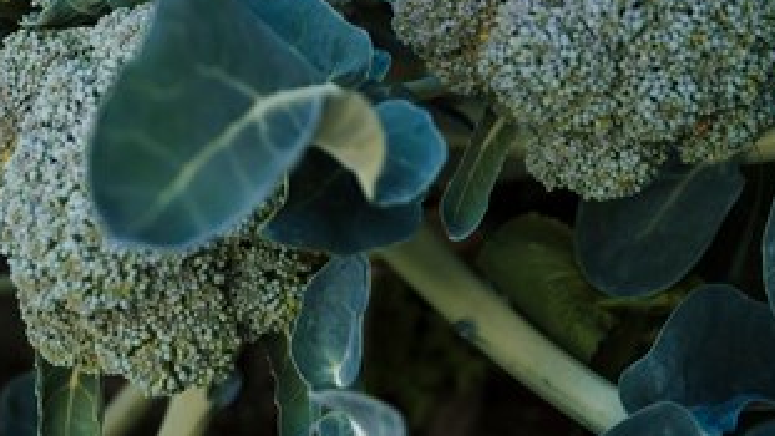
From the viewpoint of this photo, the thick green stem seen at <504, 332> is sixty-three centimetres away.
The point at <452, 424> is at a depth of seventy-five centimetres.
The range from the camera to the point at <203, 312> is fifty-seven centimetres.
